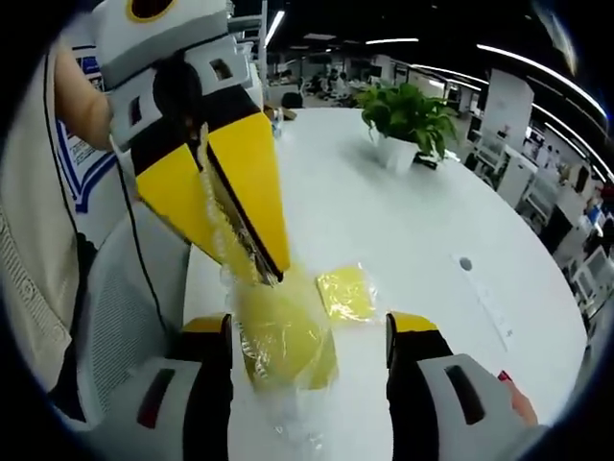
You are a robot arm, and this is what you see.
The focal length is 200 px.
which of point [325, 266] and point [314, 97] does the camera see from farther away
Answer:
The more distant is point [314, 97].
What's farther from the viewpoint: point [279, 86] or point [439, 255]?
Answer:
Point [279, 86], it's more distant.
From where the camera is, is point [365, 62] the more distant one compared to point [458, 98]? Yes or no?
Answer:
Yes
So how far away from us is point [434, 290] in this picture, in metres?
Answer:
About 0.3 meters from the camera.
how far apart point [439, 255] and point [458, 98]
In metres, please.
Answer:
5.7 meters or so.
